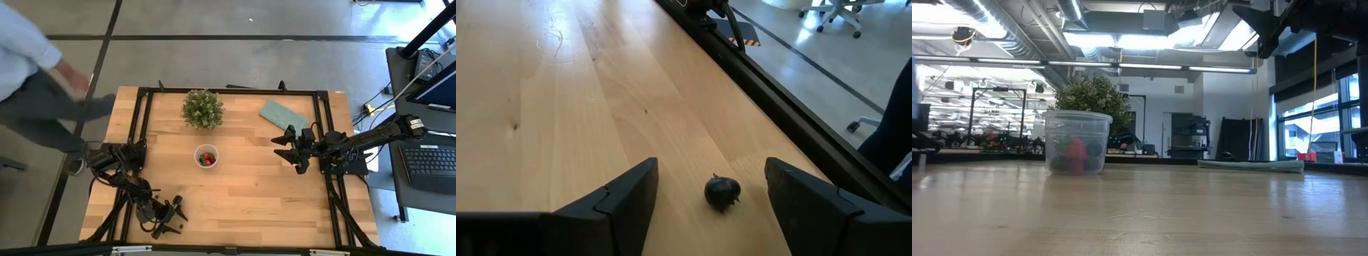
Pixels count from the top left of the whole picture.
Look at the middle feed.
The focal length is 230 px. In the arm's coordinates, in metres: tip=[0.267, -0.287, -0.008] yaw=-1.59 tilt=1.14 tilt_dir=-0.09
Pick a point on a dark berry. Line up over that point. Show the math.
Dark berry: at (723, 193)
Going straight down, the gripper lands at: (705, 176)
Error right in the picture ~ 0.004 m
Error up in the picture ~ -0.013 m
Picture right, in the arm's axes = (cos(yaw), sin(yaw)) = (cos(-1.59), sin(-1.59)) = (-0.019, -1.000)
Picture up, in the arm's axes = (-sin(yaw), cos(yaw)) = (1.000, -0.019)
Move = error right * picture right + error up * picture up = 0.004 * (-0.019, -1.000) + (-0.013) * (1.000, -0.019) = (-0.013, -0.004) m
Target = tip + move = (0.267, -0.287) + (-0.013, -0.004) = (0.254, -0.291) m
Distance to move = sqrt((-0.013)**2 + (-0.004)**2) = 0.014 m
Lined up before moving (within 0.02 m)? 0.014 < 0.02, so yes
